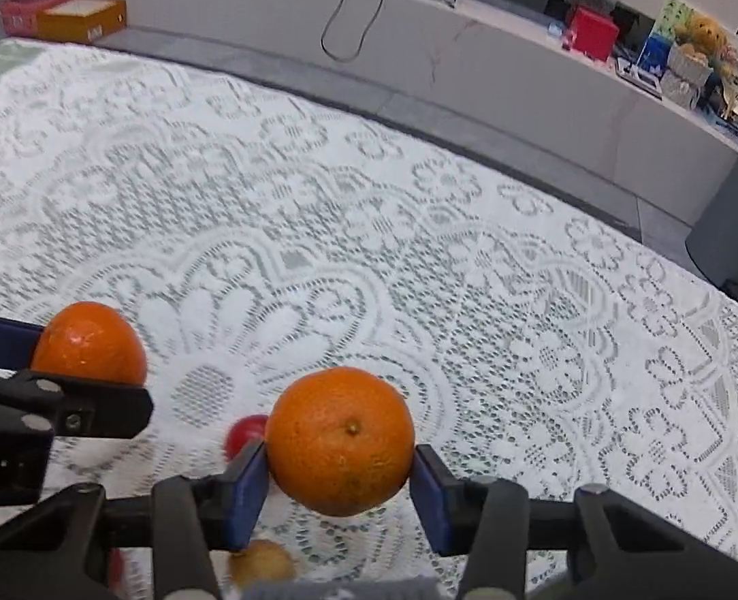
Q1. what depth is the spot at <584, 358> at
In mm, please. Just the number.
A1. 320

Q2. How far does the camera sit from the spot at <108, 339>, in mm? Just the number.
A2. 152

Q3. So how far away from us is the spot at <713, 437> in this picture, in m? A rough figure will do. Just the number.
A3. 0.30

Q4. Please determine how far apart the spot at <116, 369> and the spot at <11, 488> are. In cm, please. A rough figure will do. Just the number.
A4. 7

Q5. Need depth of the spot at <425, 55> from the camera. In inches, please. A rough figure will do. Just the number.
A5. 53

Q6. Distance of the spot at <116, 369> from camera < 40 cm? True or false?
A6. True

